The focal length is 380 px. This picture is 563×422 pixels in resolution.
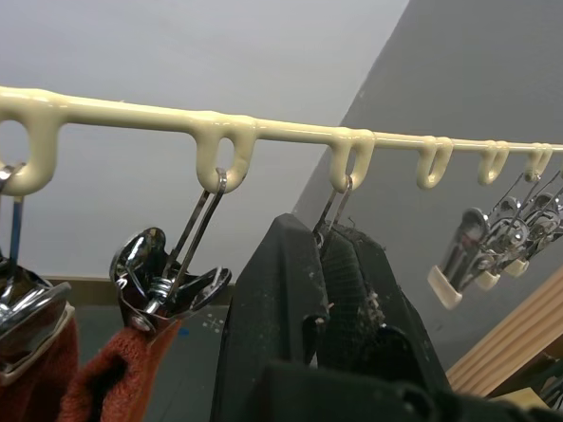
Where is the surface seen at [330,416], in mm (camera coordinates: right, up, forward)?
(6, -25, 46)

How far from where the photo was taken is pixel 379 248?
0.271 ft

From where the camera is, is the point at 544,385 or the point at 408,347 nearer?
the point at 408,347

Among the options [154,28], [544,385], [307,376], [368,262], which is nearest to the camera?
[307,376]

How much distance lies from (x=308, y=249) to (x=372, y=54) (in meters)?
0.79

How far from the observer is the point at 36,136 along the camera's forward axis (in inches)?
3.18

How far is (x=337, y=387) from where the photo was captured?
0.05m

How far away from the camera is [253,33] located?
644 mm

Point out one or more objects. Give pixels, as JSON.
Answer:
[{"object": "metal clip", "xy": [334, 198]}]

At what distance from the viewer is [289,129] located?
103 mm

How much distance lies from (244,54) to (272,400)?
70.5cm

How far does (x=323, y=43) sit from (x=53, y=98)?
71.1 cm

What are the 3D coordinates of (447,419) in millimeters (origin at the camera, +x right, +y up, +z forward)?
(21, -27, 47)

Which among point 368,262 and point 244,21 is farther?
point 244,21

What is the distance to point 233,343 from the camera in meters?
0.06

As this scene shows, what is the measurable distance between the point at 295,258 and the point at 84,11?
0.61 metres

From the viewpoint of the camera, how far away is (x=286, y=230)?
0.273 feet

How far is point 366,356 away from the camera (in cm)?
6.4
